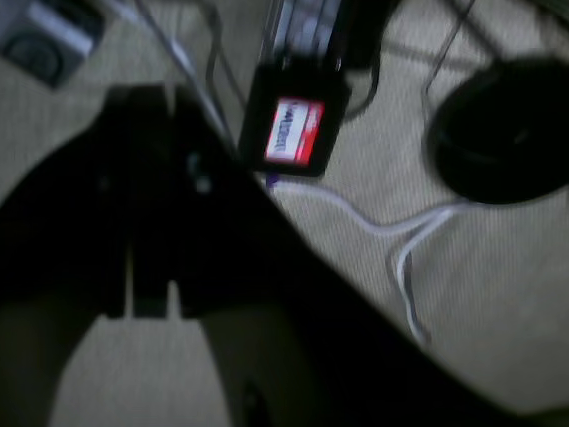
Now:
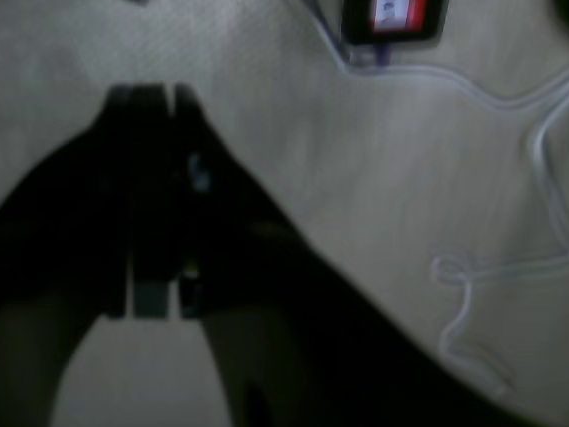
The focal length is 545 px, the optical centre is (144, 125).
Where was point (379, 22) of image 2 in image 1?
[270, 154]
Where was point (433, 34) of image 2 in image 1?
[317, 173]
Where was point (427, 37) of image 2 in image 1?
[312, 174]
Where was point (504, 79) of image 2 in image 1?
[377, 209]
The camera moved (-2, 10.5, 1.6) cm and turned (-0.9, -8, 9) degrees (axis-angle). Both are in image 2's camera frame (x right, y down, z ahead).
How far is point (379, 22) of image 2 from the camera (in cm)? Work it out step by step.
In image 1: (270, 154)
Lens distortion: small
Without the rotation = (270, 154) rotated by (0.9, 8, -9) degrees = (356, 119)
Disparity in y = 119 - 22 = 97 px
Pixels from centre = 119 - 125 = -6 px
Depth = (focal length · move down - pixels from centre · move ahead) / disparity = (545 · 10.5 - (-6) · 1.6) / 97 = (5722.5 - (-9.6)) / 97 = 5732.1 / 97 = 59.1 cm
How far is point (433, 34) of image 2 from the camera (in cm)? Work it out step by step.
In image 1: (317, 173)
Lens distortion: small
Without the rotation = (317, 173) rotated by (0.9, 8, -9) degrees = (410, 132)
Disparity in y = 132 - 34 = 98 px
Pixels from centre = 132 - 125 = 7 px
Depth = (focal length · move down - pixels from centre · move ahead) / disparity = (545 · 10.5 - 7 · 1.6) / 98 = (5722.5 - 11.2) / 98 = 5711.3 / 98 = 58.3 cm
